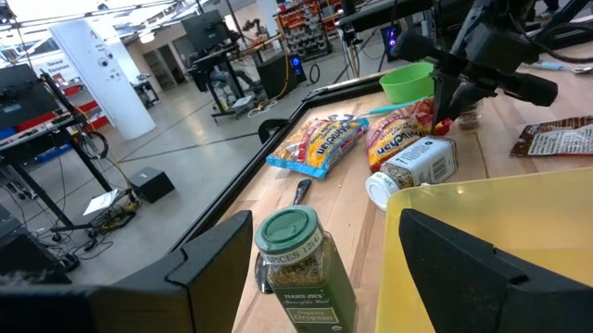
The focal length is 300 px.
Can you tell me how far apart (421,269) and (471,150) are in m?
0.347

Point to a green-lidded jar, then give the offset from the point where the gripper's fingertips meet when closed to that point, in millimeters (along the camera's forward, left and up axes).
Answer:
[296, 264], offset (91, 12, -44)

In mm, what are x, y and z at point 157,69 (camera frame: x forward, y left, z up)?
(5704, 2719, 1909)

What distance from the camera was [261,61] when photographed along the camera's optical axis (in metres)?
4.749

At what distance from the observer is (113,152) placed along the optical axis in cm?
513.7

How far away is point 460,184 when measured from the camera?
9.16 inches

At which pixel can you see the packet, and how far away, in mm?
[398,139], 381 mm

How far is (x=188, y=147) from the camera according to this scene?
4250 mm

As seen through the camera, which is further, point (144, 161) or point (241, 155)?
point (144, 161)

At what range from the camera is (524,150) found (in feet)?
1.120

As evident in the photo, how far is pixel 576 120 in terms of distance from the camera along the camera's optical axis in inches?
13.08

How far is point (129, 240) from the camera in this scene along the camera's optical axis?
8.282 feet

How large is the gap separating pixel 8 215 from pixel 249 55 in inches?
153.13

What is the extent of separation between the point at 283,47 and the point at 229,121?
4.690ft

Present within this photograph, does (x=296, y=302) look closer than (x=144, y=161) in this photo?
Yes

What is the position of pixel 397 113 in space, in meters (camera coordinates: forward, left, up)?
(0.413, -0.136, 0.077)

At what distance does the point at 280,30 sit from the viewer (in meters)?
4.865

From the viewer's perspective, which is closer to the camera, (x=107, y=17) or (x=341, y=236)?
(x=341, y=236)

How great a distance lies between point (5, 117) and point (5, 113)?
3.2 centimetres
